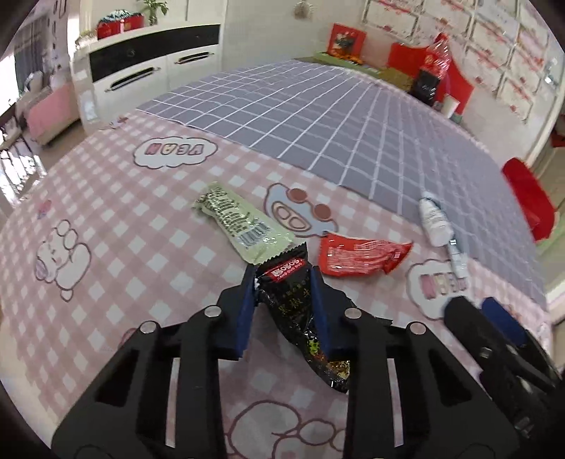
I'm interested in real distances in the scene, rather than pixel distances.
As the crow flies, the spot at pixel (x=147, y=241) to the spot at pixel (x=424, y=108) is eighty-one centimetres.
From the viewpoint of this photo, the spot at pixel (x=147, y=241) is thirteen centimetres away.
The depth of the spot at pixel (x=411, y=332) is six centimetres.
